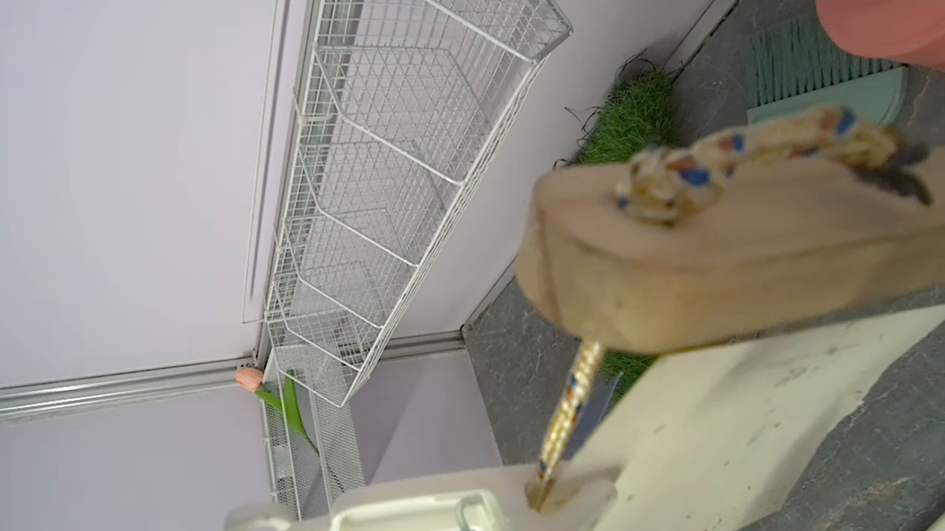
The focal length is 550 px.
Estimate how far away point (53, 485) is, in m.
0.805
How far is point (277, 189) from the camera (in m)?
0.579
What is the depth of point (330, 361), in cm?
83.6
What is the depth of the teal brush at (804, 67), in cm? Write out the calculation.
Physical size ≈ 12.6 cm
Endpoints: (744, 67), (904, 68)
Apparent size = sqrt((904 - 744)^2 + (68 - 67)^2) = 160 px
Distance from the camera = focal length * physical size / apparent size = 550 * 12.6 / 160 = 43.3 cm
